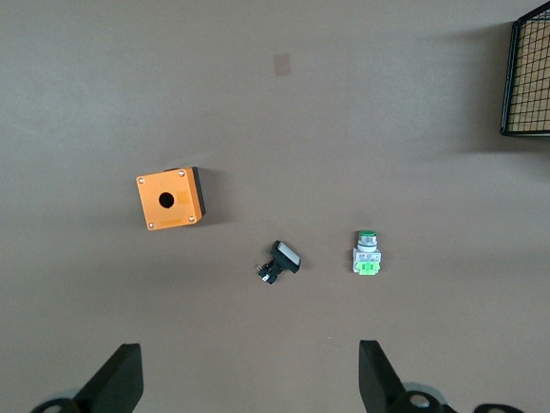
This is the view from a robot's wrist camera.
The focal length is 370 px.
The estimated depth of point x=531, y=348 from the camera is 0.597 metres.
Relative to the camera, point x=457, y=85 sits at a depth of 0.530 metres.
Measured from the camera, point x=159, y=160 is 0.561 metres away.
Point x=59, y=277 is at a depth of 0.599 metres.
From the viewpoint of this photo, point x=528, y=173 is 0.548 metres away.
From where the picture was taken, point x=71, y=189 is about 0.574 metres away.
